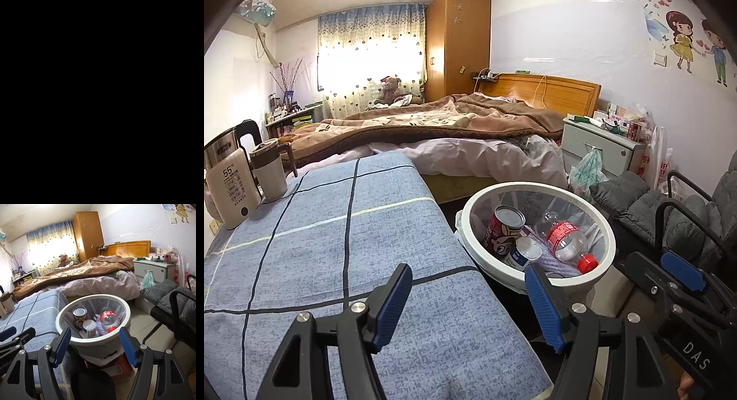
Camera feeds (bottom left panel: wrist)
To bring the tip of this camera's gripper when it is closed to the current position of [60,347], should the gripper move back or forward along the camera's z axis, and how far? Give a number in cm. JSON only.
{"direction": "back", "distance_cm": 5.1}

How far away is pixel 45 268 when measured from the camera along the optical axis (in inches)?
92.14

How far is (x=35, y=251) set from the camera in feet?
6.549

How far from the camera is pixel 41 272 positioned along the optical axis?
2321mm

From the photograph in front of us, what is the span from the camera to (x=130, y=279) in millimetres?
863

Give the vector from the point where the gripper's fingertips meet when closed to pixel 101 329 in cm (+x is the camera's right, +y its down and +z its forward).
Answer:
(1.6, 5.0, 17.6)

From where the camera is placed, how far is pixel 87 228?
1732 mm

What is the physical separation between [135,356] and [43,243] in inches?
123.12

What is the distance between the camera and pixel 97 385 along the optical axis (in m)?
0.150

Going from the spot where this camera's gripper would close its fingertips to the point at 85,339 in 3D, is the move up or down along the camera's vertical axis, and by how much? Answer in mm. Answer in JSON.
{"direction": "down", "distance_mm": 42}

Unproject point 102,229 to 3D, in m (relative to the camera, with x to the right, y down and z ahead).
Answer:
(0.132, -1.846, 1.822)

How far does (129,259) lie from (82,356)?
118.9 cm

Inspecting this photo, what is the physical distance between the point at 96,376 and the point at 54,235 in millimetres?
3165

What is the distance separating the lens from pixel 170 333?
0.646 m

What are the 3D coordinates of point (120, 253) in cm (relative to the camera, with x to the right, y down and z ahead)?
(40.6, -89.4, 150.5)

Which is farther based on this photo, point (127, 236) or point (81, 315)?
point (127, 236)

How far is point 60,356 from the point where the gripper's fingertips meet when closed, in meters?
0.066

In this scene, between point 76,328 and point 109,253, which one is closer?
point 76,328

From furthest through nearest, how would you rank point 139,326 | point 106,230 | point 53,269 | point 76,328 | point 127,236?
point 53,269 > point 106,230 > point 127,236 > point 139,326 > point 76,328

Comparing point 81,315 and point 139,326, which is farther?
point 139,326

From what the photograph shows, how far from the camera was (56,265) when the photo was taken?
246.2cm

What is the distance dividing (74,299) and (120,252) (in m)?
1.276

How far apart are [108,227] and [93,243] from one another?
56.7 centimetres

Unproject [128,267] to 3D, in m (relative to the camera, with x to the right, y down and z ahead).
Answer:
(0.352, -0.397, 0.979)

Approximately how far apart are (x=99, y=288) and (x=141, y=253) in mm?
859

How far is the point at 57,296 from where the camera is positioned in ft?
1.643

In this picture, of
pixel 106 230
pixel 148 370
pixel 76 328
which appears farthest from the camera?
pixel 106 230
